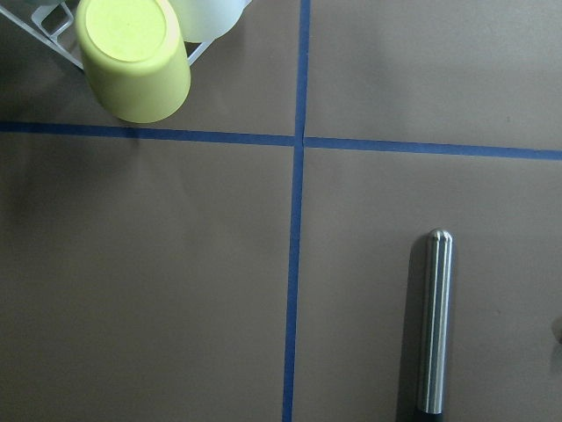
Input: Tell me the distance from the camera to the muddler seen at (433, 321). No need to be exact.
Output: 15 inches
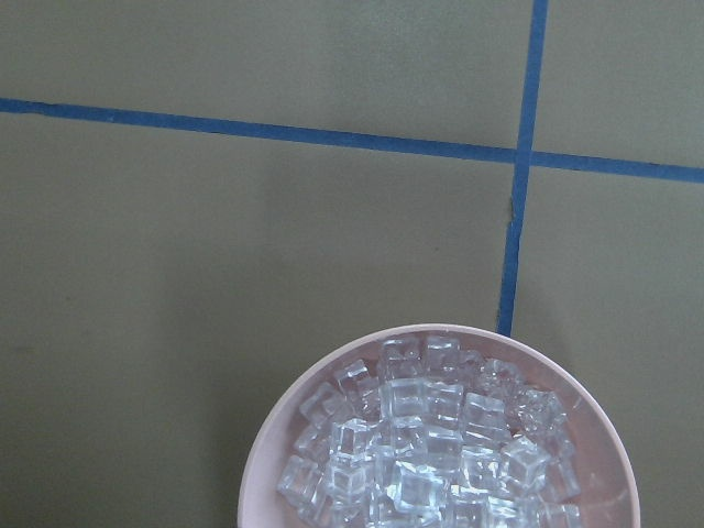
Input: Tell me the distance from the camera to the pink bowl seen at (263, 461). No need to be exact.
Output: 11 inches
